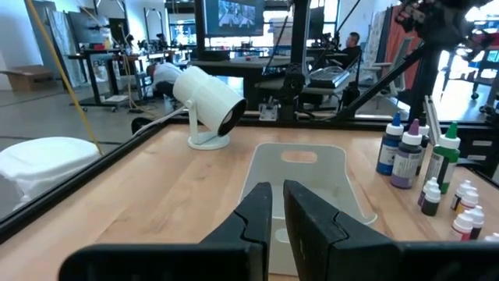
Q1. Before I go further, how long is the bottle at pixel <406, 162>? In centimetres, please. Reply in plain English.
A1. End to end, the bottle at pixel <406, 162> spans about 11.7cm.

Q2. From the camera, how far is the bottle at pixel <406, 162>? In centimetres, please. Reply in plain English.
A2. In camera coordinates, the bottle at pixel <406, 162> has a depth of 41.8cm.

